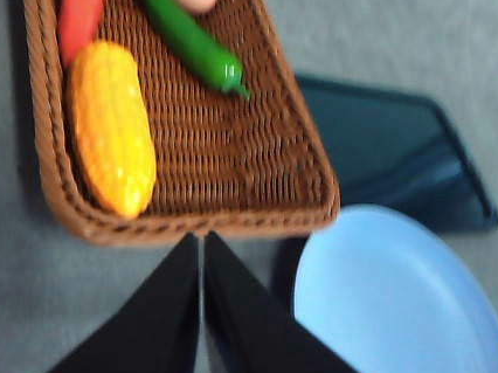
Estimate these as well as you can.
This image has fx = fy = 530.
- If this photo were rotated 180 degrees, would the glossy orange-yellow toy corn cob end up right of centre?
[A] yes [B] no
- A
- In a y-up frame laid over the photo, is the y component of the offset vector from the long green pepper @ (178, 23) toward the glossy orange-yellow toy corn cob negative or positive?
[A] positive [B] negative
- B
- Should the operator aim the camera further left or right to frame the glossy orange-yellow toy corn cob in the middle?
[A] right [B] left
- B
